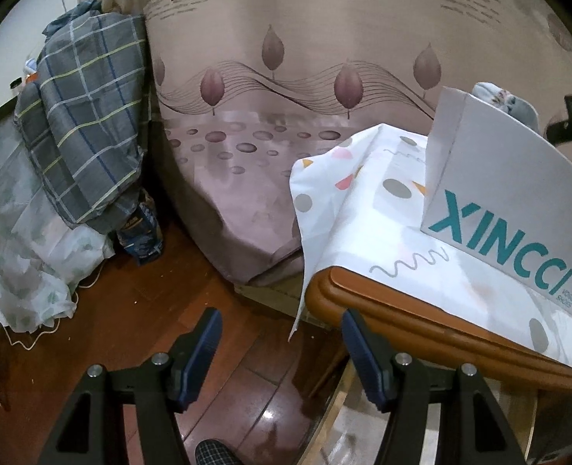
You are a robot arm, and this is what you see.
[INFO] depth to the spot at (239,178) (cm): 53
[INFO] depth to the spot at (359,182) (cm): 23
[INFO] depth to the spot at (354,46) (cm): 33
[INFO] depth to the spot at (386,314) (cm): 13
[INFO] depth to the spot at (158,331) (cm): 59
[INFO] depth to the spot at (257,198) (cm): 53
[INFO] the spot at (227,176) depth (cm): 53
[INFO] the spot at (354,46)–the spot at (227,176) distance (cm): 39
